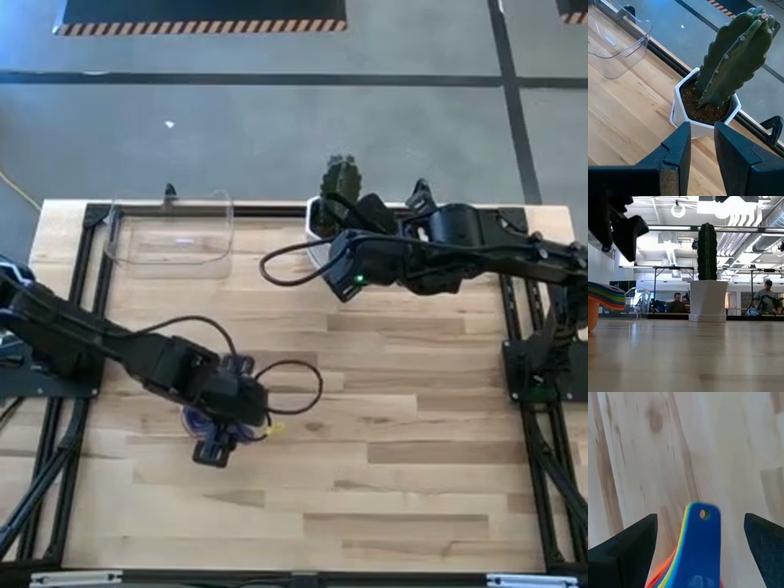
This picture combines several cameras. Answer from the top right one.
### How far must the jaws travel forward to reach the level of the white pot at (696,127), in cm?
Looks like 22 centimeters.

